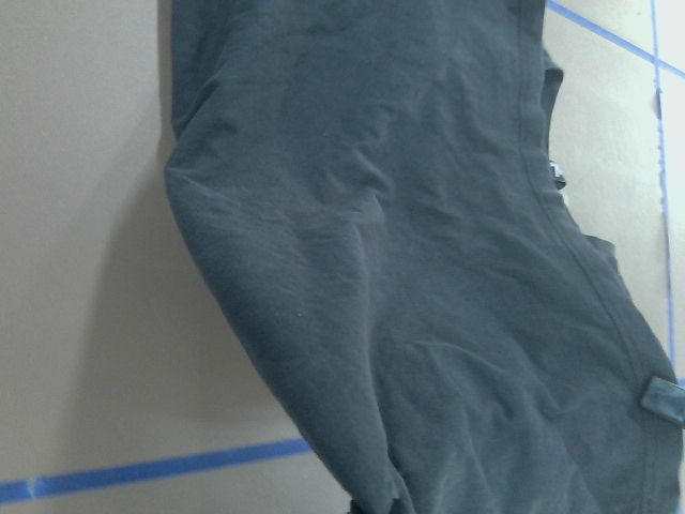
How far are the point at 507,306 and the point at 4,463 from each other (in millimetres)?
323

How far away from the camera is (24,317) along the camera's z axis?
0.793ft

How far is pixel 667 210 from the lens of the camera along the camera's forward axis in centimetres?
58.9

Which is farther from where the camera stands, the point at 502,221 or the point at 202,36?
the point at 502,221

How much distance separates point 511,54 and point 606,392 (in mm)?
294

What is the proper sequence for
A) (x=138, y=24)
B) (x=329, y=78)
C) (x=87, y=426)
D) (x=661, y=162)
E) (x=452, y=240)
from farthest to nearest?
1. (x=661, y=162)
2. (x=452, y=240)
3. (x=329, y=78)
4. (x=138, y=24)
5. (x=87, y=426)

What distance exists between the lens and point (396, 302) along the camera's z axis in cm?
32.9

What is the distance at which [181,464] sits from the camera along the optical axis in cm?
27.4

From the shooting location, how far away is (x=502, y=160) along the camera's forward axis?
408 millimetres

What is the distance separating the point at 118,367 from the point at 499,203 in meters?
0.29

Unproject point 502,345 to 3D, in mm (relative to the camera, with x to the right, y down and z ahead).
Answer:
(116, 62, 361)

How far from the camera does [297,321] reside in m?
0.25

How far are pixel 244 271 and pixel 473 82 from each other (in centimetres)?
26.4

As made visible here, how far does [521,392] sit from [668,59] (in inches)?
20.75

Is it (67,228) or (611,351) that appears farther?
(611,351)

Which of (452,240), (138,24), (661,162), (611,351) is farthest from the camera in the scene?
(661,162)

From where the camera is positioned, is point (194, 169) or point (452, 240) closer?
point (194, 169)

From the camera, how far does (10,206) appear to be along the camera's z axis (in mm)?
242

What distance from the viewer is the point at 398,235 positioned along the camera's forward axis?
0.35 m

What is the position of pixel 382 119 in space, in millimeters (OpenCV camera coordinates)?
(28, -100, 353)

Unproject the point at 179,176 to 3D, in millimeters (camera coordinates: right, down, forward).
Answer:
(-88, -45, 269)

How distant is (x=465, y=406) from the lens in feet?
1.05

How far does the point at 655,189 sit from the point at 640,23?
0.20m
